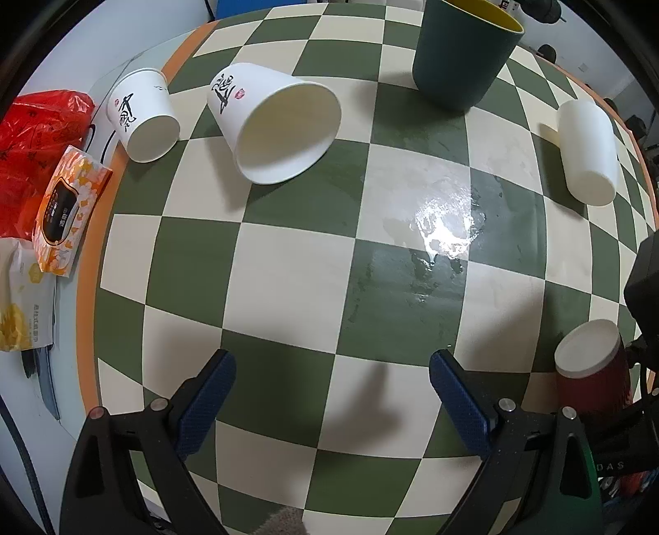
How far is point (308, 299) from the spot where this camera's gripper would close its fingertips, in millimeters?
41

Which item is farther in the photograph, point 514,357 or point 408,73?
point 408,73

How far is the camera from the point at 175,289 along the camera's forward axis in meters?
0.169

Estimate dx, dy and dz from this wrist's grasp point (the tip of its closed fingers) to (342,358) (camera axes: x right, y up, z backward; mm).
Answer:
(8, -17, -28)

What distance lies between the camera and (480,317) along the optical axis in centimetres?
15.4

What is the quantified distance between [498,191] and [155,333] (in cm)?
30.0

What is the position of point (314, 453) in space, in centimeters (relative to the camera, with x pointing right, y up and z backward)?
(-1.3, -12.8, -15.4)

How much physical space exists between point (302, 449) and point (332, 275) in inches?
5.09

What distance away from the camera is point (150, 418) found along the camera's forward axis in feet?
0.189

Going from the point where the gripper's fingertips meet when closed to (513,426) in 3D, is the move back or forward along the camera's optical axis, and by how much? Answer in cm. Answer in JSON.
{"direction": "back", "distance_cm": 7.7}

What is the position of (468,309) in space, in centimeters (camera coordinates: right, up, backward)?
(9.5, -2.1, -15.5)

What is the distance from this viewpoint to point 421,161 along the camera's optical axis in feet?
0.541

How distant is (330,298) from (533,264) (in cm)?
16.3

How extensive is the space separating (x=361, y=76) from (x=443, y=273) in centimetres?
18.9

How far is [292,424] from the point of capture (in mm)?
156

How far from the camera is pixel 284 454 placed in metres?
0.155

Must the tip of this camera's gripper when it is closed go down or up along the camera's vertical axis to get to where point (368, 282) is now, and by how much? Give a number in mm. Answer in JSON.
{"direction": "up", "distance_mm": 33}

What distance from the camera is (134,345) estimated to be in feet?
0.551

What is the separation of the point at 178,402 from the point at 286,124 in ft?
0.589

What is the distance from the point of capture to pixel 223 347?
163 millimetres

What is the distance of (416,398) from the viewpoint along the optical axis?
0.501ft

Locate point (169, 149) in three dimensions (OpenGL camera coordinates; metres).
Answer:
(-0.153, 0.123, -0.180)

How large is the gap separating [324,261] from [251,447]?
153mm
